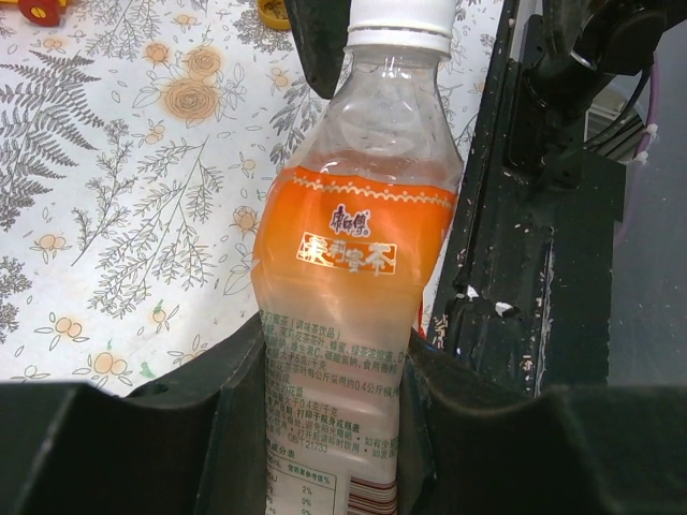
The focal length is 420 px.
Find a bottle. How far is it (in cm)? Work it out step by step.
Pixel: (361, 203)
Edge pixels: (257, 236), (432, 271)
Size in the image = sqrt((432 - 257)^2 + (271 - 236)^2) = 178 px
Physical size: about 4.4 cm
Depth = focal length * physical size / size in the image = 420 * 4.4 / 178 = 10.4 cm
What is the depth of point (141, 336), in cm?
27.2
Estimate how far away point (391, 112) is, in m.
0.11
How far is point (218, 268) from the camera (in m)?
0.30
